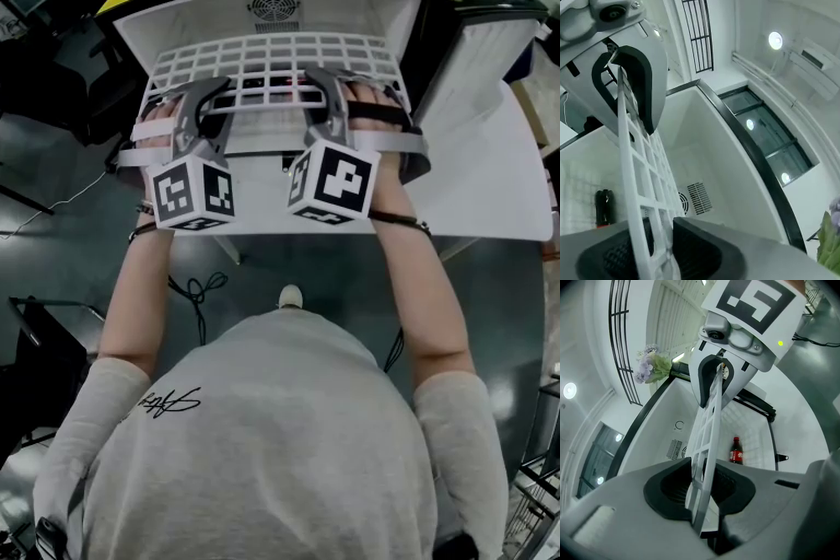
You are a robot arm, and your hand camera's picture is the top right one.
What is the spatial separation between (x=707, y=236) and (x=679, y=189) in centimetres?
30.4

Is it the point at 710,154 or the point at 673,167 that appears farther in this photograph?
the point at 673,167

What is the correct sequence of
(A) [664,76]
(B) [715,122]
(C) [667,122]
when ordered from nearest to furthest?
(A) [664,76] < (B) [715,122] < (C) [667,122]

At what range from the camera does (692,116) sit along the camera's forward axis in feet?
1.05

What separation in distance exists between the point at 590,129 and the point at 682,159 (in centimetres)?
28.2

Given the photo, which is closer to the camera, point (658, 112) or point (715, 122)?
point (658, 112)

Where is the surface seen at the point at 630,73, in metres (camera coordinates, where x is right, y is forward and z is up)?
(-0.067, 0.111, 0.072)

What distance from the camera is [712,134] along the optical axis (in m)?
0.27

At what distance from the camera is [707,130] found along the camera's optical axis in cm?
28.4

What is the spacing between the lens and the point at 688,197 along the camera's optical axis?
33.9 cm

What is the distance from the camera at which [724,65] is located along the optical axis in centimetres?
527.4

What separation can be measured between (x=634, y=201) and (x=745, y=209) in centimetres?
21.5

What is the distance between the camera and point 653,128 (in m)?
0.13

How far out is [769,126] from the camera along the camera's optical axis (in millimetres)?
4074

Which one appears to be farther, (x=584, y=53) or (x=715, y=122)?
(x=715, y=122)

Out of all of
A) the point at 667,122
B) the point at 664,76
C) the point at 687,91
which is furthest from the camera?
the point at 667,122

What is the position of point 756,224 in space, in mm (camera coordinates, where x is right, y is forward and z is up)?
(99, 179, -132)

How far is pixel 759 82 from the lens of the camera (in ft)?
15.04

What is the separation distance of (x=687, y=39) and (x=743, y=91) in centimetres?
272.5

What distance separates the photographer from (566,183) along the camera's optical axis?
0.20m

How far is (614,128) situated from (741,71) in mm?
5921

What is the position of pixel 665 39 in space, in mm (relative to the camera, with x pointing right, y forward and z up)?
(-1127, 4318, 4054)

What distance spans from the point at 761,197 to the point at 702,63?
556.4 centimetres
